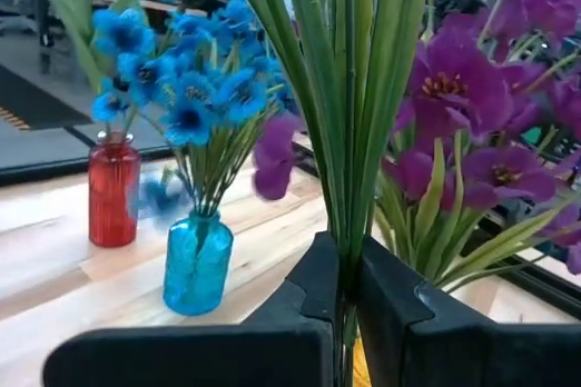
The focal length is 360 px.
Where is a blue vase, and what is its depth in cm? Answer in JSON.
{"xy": [199, 236], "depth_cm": 34.5}
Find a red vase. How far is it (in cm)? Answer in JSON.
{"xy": [115, 158], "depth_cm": 39.2}
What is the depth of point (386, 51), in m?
0.087
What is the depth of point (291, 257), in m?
0.508
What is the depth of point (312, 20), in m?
0.085
